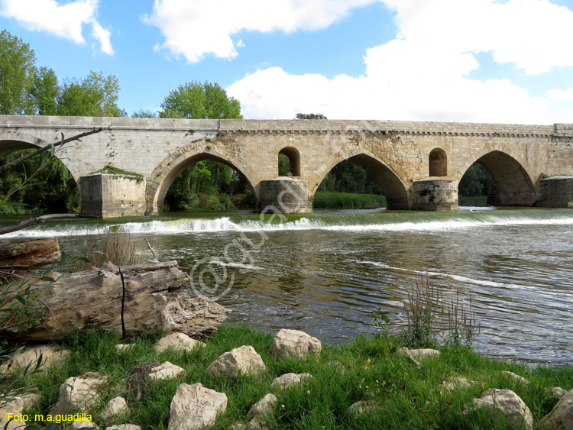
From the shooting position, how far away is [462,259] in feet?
29.1

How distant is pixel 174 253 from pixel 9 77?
2869cm

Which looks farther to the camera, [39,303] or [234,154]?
[234,154]

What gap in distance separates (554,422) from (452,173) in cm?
2591

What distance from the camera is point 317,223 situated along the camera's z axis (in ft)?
56.2

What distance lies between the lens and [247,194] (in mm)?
36219

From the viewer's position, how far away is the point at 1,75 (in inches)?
1149

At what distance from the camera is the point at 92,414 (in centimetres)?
234

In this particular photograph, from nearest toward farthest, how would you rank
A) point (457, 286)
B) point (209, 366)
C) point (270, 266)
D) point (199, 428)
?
point (199, 428) < point (209, 366) < point (457, 286) < point (270, 266)

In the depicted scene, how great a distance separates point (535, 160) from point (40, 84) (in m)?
39.5

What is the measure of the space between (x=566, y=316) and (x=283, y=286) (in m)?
3.87

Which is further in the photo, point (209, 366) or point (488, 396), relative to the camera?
point (209, 366)

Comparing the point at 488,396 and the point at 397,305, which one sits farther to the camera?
the point at 397,305

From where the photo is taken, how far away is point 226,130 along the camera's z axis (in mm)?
22500

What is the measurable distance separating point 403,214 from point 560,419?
17414 mm

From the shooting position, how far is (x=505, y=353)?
11.9 feet

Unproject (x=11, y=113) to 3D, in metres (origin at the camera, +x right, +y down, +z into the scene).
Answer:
(-20.47, -7.55, 29.11)

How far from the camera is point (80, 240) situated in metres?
11.3

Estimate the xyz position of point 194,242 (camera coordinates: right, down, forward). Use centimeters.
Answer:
(-284, 85, 1207)

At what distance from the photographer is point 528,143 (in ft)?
87.7

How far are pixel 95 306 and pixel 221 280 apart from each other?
3972mm

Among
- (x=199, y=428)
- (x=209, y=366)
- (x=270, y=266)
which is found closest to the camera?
(x=199, y=428)

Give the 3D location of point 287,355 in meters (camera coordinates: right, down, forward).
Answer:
(0.01, 1.13, 3.16)
